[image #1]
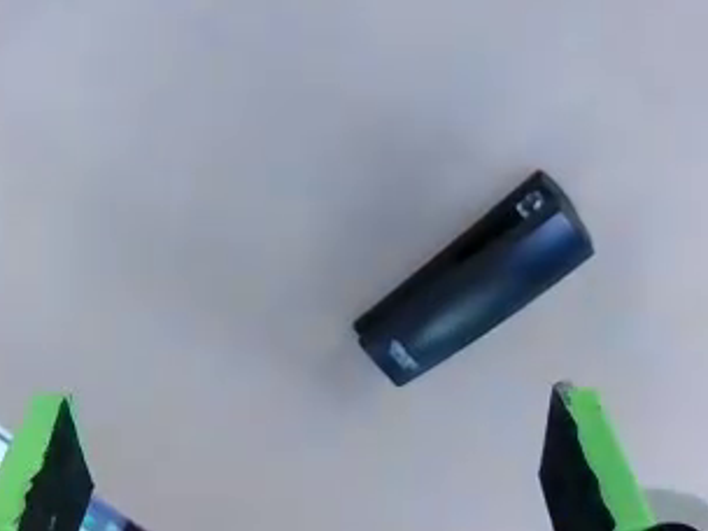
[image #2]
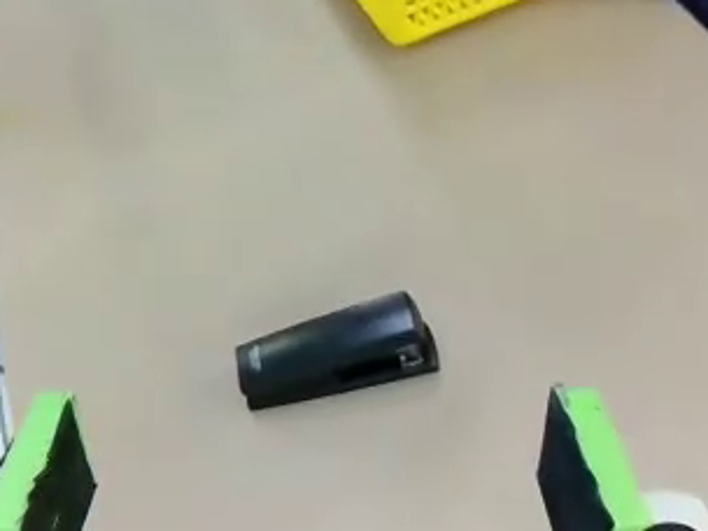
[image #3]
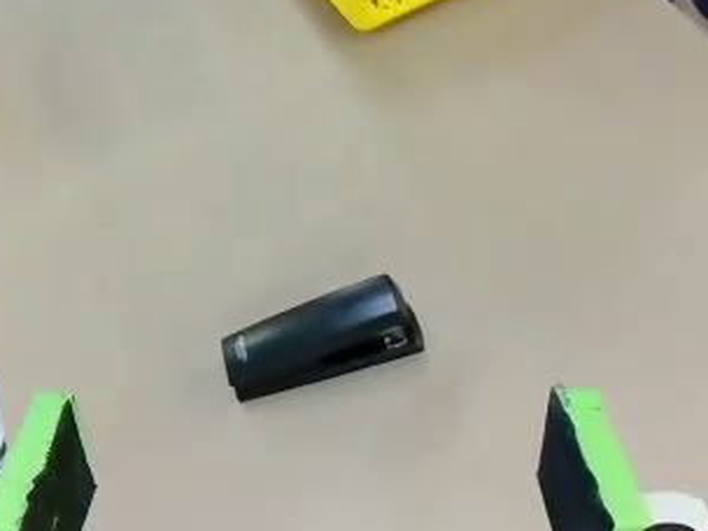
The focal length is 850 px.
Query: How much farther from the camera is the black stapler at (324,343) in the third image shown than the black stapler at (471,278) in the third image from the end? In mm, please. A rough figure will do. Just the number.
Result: 118
